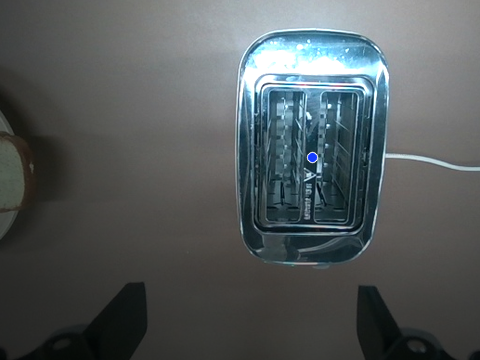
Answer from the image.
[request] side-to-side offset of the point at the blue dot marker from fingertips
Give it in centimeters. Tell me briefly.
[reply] Roughly 4.9 cm right for the point at the blue dot marker.
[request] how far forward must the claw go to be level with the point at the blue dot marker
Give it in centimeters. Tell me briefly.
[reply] Something like 22.7 cm.
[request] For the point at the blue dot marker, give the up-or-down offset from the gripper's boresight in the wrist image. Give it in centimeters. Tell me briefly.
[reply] Looks like 4.0 cm up.
